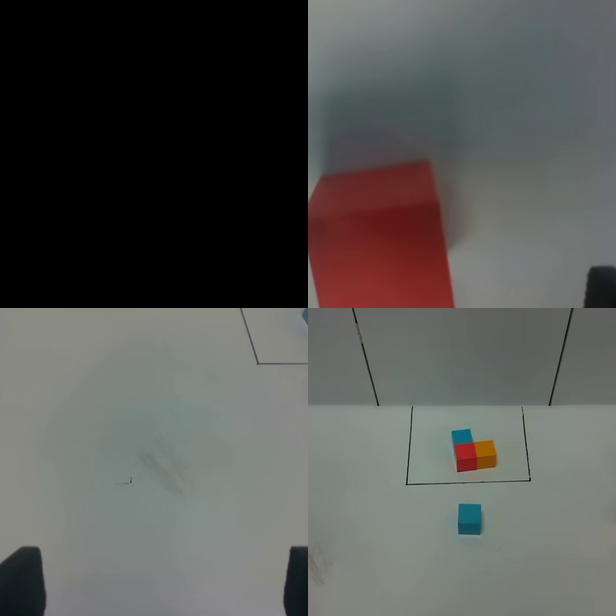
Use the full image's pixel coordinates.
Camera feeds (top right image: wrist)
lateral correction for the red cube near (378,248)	left by 4mm
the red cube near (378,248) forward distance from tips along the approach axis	30mm
